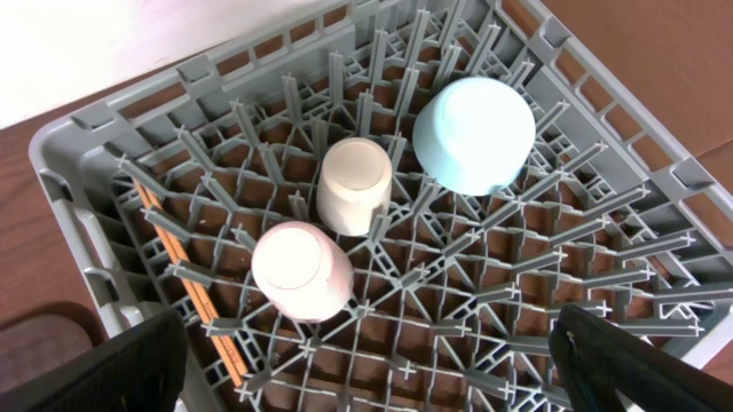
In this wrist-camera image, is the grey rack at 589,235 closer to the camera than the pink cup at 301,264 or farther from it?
farther
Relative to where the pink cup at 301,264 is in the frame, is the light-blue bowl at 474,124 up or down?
up
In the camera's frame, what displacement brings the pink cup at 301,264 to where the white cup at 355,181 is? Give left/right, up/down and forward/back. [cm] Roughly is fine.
right by 4 centimeters, up by 6 centimeters and forward by 5 centimeters
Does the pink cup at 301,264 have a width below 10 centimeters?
yes
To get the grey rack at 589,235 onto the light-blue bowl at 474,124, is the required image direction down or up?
up
